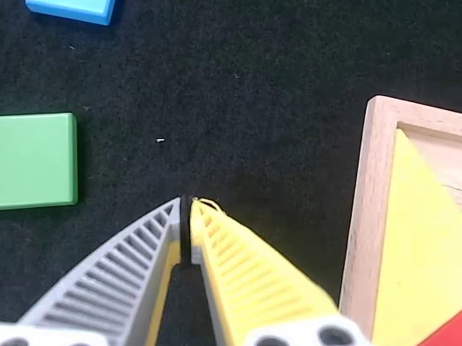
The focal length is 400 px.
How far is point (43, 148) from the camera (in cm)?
15.2
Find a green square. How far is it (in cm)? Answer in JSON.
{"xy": [25, 165], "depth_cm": 15.0}
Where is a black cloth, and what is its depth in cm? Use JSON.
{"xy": [243, 54], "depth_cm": 17.5}
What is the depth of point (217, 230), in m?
0.117
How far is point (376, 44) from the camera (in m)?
0.180
